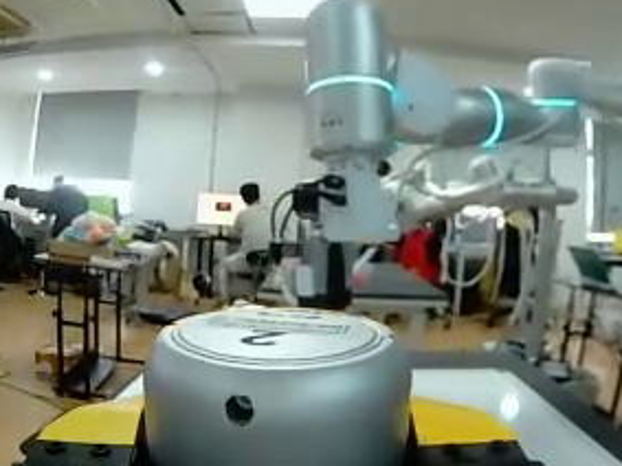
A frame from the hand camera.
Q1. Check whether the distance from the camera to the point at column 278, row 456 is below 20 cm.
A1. Yes

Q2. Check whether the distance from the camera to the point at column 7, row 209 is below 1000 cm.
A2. Yes

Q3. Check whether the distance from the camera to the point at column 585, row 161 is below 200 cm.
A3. No

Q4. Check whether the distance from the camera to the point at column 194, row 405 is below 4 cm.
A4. No

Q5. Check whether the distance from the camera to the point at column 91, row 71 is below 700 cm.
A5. Yes

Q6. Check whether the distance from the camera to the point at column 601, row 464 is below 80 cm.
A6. Yes

